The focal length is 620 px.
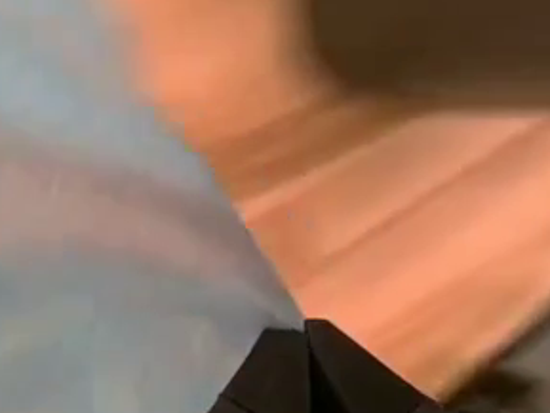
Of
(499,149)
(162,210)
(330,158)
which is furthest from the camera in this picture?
(499,149)

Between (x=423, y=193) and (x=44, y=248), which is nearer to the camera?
(x=44, y=248)

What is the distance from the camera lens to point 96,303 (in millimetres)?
279

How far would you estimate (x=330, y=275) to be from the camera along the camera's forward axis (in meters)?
0.38

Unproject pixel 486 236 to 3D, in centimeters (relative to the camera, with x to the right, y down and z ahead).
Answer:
(15.3, 2.3, 45.3)

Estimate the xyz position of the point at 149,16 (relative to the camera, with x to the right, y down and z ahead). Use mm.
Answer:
(-61, -92, 302)

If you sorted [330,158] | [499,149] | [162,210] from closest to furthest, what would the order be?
1. [162,210]
2. [330,158]
3. [499,149]

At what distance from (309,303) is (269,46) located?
149 millimetres

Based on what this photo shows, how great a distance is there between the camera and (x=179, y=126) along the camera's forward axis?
31.4 cm

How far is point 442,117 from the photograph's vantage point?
0.42 meters

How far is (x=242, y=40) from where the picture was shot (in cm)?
33.3

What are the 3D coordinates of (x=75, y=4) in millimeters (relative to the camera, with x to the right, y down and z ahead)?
(-91, -91, 281)

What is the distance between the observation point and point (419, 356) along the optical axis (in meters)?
0.42

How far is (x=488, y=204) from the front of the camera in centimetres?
45.2

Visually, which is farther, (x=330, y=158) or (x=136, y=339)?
(x=330, y=158)

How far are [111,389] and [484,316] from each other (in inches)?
11.51

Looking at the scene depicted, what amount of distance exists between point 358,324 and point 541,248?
19.1cm

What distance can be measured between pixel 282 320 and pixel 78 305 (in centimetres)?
12.4

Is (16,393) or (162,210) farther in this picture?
(162,210)

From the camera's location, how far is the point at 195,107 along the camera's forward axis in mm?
319

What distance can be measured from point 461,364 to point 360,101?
0.21 meters

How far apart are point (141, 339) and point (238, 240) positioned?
0.08 metres

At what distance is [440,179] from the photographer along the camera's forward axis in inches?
16.72
